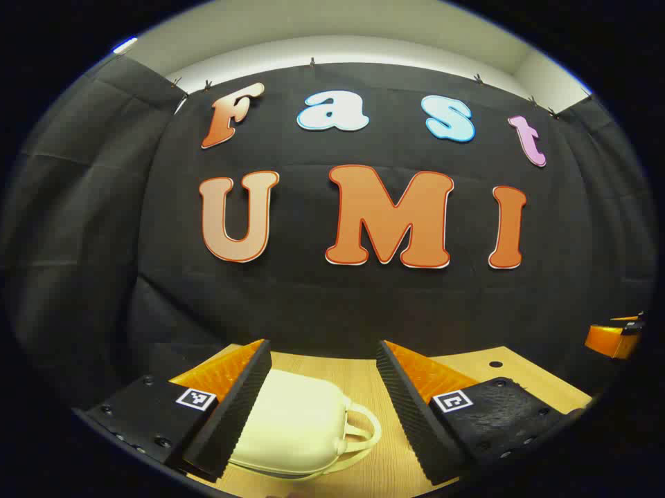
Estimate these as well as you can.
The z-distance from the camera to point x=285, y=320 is 64.0 centimeters.
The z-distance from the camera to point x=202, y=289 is 62.5 centimeters.
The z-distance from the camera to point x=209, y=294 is 62.9 centimeters.
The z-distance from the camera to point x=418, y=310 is 60.4 centimeters.
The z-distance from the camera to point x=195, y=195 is 60.4 centimeters.
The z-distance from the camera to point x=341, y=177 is 56.9 centimeters.
